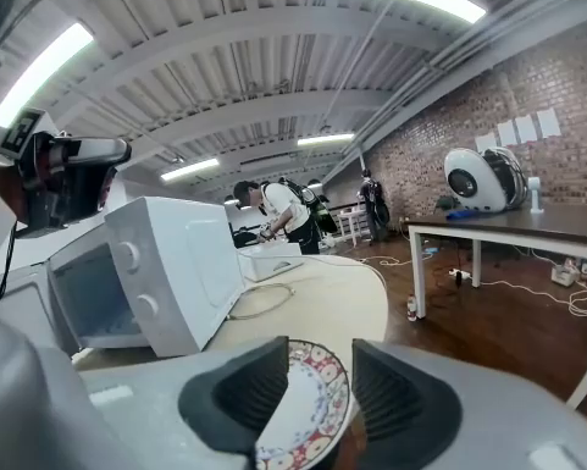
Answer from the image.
What's the depth of the plate at (299, 413) in this frame?
Answer:
0.13 metres
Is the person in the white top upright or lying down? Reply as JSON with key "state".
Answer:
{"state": "upright"}
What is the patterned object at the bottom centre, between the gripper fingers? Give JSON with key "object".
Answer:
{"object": "plate"}
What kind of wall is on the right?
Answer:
It is a brick wall with a few sheets of paper on it.
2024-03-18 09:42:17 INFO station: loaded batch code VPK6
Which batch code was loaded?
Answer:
Batch code VPK6
